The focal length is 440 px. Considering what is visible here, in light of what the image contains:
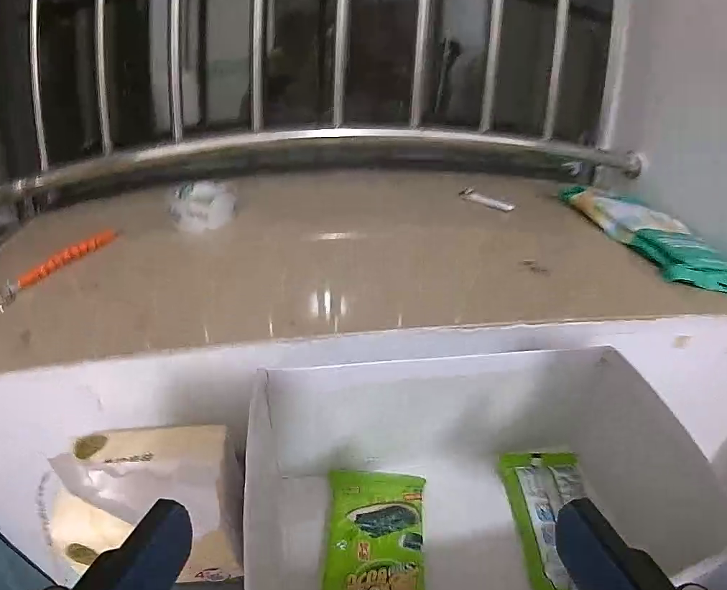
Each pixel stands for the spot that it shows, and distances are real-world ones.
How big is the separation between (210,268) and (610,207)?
0.606 m

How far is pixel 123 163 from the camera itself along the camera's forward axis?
61.3cm

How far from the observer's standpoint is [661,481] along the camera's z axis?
0.812 feet

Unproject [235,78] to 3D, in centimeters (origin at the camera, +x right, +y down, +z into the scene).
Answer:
(-20.5, -36.0, 63.8)

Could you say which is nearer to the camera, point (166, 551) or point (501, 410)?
point (166, 551)

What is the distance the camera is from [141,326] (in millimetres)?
339

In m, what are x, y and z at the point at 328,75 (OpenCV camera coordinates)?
(-0.057, -0.361, 0.656)

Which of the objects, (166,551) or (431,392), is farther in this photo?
(431,392)

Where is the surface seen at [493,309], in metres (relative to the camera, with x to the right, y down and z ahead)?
(0.114, 0.011, 0.377)

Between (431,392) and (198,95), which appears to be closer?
(431,392)

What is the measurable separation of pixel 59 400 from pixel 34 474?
0.124 metres

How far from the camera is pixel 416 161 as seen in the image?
33.13 inches

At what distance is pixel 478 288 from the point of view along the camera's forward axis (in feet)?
1.343

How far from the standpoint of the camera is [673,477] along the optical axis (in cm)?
23.7

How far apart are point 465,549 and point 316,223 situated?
407 millimetres

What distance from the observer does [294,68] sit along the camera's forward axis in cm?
66.0

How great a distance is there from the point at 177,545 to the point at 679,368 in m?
0.563

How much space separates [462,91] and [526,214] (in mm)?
255

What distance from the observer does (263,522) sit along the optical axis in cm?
21.1

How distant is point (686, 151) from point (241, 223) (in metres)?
0.777

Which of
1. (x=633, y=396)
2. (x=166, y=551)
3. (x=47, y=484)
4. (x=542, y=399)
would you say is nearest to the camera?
(x=166, y=551)

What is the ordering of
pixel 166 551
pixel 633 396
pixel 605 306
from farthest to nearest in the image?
pixel 605 306 > pixel 633 396 > pixel 166 551

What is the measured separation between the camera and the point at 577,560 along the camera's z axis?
82 millimetres
